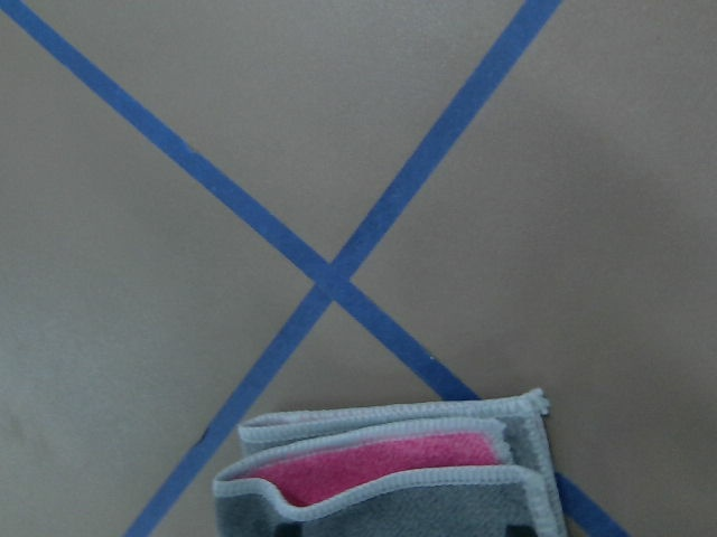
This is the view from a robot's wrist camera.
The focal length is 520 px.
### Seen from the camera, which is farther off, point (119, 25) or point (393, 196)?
point (119, 25)

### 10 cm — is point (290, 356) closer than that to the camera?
No.

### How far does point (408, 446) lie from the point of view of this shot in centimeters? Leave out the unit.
18.1

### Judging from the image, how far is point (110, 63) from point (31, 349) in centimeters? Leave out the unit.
14.7

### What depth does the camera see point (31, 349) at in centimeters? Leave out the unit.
26.0

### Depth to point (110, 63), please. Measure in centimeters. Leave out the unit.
23.1

